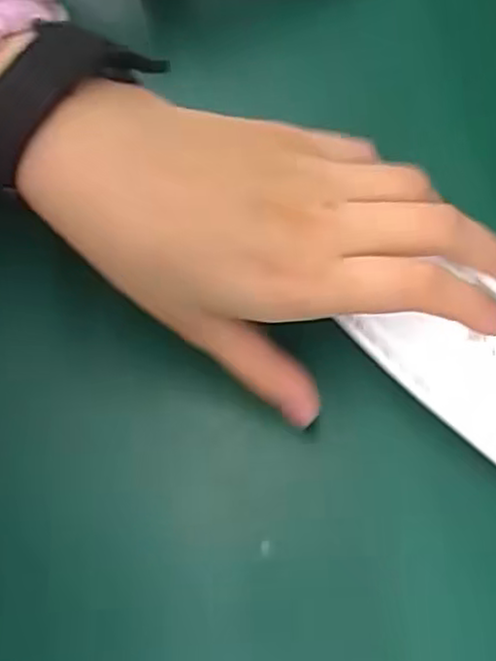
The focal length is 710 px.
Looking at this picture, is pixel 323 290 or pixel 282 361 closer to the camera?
pixel 323 290

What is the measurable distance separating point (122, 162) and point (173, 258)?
0.033m

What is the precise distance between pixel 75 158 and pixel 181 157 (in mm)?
33

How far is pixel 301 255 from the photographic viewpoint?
0.231m

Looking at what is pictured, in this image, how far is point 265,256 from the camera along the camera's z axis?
22.9 cm

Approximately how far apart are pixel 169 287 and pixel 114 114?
0.058 m

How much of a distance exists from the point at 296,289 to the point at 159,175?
5.7 centimetres

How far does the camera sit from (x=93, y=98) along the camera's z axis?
228 millimetres

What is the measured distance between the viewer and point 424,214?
241 millimetres

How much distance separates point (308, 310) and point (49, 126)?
0.099 m

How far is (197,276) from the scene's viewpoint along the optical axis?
0.234 m

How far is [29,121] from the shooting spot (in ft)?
0.735

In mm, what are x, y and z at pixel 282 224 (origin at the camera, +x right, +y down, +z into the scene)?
(12, -34, 231)

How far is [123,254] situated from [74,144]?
0.122 feet

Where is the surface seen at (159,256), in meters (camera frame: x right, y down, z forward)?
(-0.028, -0.024, 0.232)

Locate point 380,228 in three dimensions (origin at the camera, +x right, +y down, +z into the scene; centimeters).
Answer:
(4.5, -3.4, 23.8)

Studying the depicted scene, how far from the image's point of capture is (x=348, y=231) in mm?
236

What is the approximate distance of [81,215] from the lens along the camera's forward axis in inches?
9.06

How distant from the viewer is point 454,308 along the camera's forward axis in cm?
23.8
